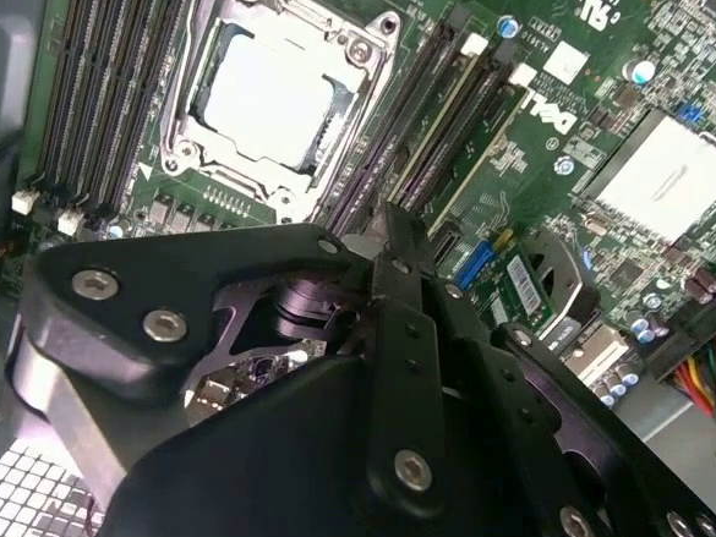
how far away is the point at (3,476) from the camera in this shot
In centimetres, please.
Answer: 19.8 cm
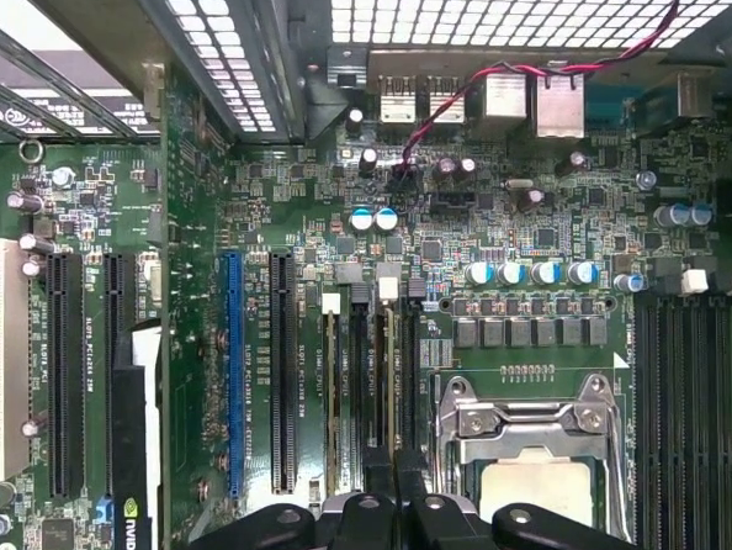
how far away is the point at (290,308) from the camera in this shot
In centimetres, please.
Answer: 18.4 cm
